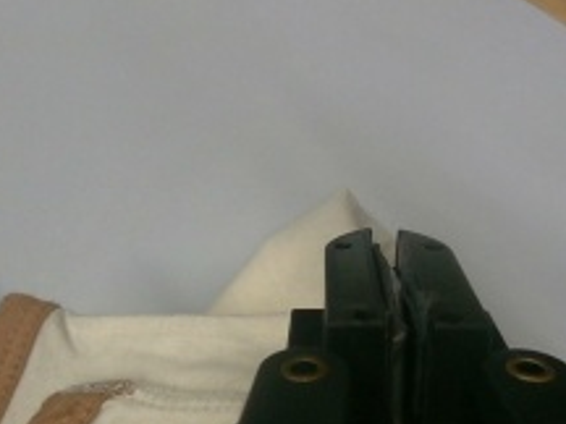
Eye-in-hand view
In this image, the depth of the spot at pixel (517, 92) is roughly 23.4 cm.
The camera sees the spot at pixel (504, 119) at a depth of 22.6 cm.
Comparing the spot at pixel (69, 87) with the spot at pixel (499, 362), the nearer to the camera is the spot at pixel (499, 362).
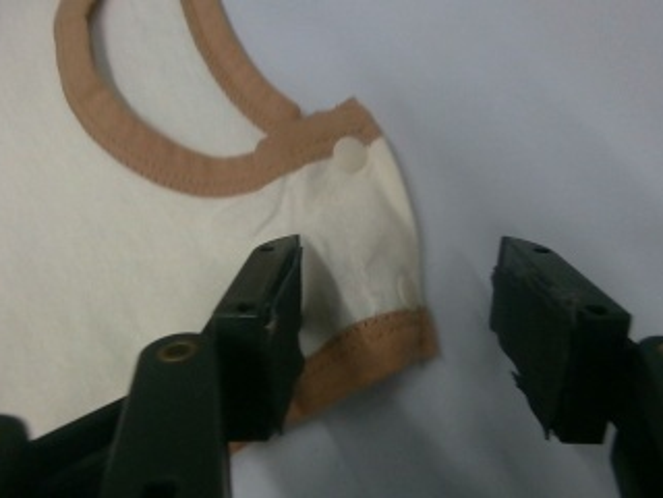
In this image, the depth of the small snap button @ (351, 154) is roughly 11.7 cm.
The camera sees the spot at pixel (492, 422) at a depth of 9.6 cm.
